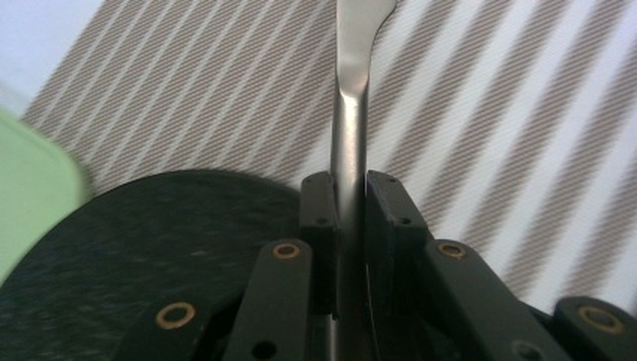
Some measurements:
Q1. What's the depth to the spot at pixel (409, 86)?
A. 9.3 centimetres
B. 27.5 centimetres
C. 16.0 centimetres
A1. C

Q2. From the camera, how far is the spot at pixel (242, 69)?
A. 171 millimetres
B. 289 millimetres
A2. A

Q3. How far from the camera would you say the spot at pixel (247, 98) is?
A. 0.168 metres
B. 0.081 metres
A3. A

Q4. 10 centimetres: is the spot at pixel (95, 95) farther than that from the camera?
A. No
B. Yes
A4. B

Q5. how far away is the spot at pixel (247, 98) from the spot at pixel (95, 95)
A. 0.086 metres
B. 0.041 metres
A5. A

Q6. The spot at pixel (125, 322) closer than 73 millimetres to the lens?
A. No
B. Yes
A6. A

